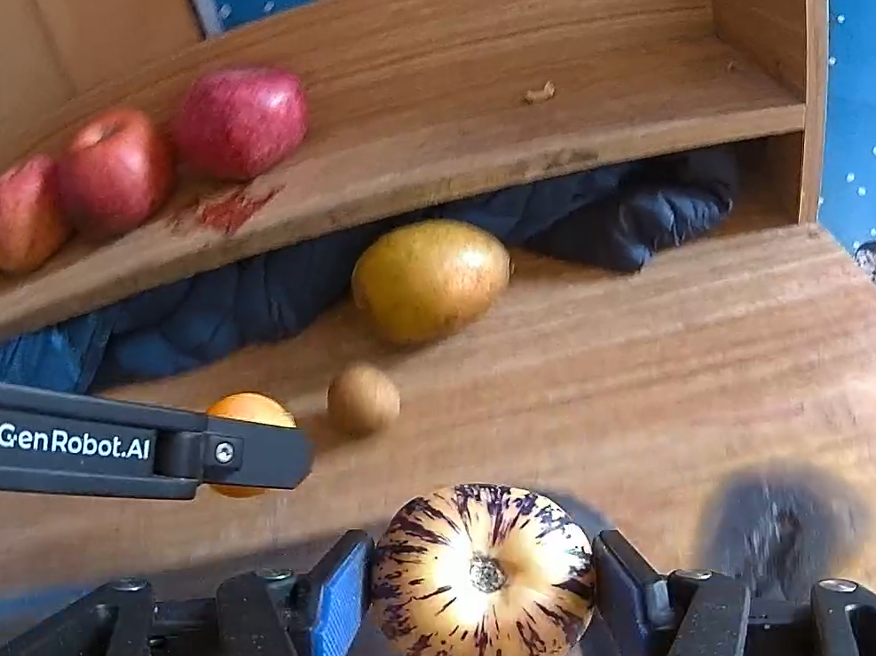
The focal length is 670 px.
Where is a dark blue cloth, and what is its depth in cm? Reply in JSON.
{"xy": [611, 216], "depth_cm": 30.3}
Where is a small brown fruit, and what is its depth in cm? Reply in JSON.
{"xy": [365, 401], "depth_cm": 26.1}
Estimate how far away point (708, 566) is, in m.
0.200
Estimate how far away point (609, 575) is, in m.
0.121
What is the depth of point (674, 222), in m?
0.300
